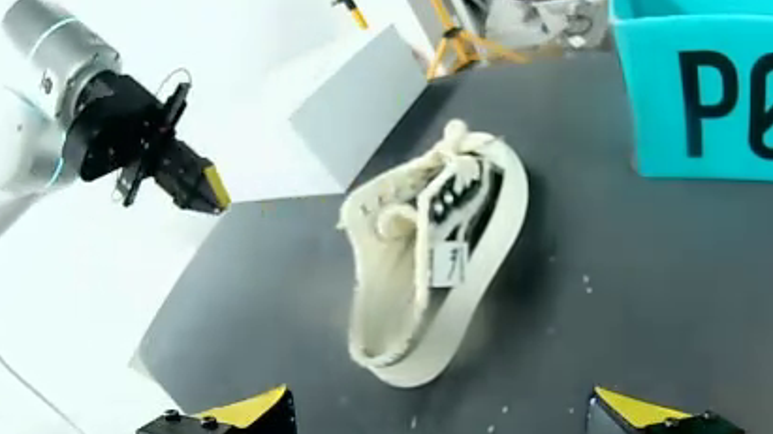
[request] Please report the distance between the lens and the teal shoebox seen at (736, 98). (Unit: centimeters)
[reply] Approximately 22.6cm.
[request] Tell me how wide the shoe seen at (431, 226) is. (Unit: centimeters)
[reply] Approximately 13.8cm.
